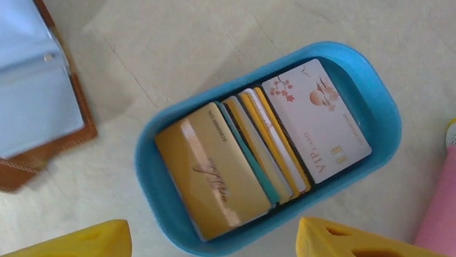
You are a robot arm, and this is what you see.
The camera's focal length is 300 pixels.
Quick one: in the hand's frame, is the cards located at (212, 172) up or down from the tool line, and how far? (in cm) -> 5.4 centimeters down
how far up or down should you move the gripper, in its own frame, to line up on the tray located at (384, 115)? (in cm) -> 2.2 centimeters down
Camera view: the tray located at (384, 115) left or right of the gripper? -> right
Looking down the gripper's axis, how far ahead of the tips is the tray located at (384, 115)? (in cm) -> 13.8 centimeters
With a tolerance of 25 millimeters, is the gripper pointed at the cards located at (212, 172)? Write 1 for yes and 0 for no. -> 0
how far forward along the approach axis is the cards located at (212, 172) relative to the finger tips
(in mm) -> 110 millimeters
